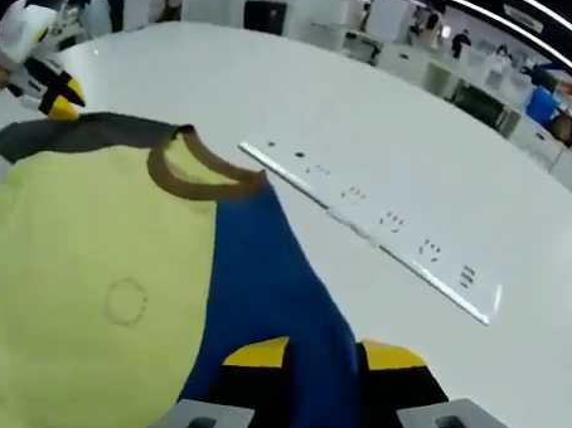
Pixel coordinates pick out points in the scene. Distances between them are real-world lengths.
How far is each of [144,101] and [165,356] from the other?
370 millimetres

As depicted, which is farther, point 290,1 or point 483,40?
point 483,40

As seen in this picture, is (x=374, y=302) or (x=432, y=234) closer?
(x=374, y=302)

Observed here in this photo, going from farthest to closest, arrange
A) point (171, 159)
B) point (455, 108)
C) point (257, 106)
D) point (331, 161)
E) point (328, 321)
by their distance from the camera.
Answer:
1. point (455, 108)
2. point (257, 106)
3. point (331, 161)
4. point (171, 159)
5. point (328, 321)

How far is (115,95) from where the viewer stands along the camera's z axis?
36.7cm

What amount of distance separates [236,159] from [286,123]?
100 millimetres

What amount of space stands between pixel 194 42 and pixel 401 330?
3.017ft

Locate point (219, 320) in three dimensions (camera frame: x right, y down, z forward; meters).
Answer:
(-0.040, 0.061, 0.144)

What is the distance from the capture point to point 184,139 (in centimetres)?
26.8

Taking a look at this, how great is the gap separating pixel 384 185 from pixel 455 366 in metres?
0.187

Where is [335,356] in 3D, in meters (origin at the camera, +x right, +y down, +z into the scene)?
(0.026, 0.081, 0.133)

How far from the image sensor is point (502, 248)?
21.7 cm

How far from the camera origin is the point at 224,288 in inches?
6.28

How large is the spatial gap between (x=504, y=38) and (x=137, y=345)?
28.022 feet

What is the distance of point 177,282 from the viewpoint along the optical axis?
6.19 inches

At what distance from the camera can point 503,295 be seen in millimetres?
175

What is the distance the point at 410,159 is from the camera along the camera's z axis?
0.311 m

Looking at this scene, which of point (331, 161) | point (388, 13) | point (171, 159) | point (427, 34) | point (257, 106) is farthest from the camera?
point (427, 34)

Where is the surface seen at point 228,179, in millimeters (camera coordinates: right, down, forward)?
(-51, -30, 230)

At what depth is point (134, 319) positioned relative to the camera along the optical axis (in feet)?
0.442

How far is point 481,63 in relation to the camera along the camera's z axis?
1286 mm

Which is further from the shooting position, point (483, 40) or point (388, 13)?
point (483, 40)

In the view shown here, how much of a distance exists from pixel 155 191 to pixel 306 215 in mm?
131
